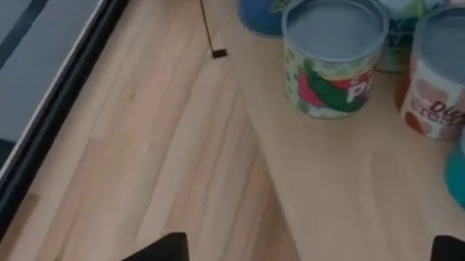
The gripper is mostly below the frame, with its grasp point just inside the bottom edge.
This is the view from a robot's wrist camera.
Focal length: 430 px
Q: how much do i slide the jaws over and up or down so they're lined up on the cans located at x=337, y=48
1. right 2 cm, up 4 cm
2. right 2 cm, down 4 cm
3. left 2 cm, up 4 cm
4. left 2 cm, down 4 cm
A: 1. right 2 cm, up 4 cm
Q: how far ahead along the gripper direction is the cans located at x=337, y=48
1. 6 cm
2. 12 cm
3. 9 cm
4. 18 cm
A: 4. 18 cm
